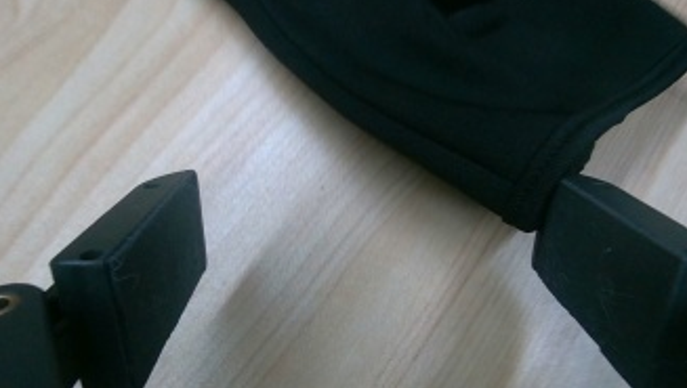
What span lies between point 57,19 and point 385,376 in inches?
5.97

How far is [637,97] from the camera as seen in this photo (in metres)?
0.102

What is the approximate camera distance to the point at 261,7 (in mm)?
138

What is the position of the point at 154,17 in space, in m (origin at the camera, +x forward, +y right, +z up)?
(0.150, -0.062, 0.058)

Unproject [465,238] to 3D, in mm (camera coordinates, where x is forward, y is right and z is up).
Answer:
(116, 31, -11)

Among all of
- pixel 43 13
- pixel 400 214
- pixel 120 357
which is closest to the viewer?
pixel 120 357

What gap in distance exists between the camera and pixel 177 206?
3.38 inches

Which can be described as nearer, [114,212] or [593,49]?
[114,212]

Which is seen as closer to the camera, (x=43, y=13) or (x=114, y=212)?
(x=114, y=212)

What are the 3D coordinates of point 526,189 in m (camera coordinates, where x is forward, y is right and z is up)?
(0.091, 0.037, 0.001)

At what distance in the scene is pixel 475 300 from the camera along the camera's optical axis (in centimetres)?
10.9

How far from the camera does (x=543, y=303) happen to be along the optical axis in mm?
109

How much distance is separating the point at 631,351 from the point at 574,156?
3.7 centimetres

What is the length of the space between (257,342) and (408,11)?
0.301 feet

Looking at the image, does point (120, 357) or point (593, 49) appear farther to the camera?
point (593, 49)

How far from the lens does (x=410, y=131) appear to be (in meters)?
0.105

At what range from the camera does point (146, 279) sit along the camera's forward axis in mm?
73

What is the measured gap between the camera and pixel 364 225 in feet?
0.385

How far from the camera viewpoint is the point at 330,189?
0.400 ft

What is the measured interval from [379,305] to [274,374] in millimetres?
29

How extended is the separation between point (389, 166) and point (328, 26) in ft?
0.135

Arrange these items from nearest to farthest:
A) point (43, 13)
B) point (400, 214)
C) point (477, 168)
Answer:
point (477, 168), point (400, 214), point (43, 13)

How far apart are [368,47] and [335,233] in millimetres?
49
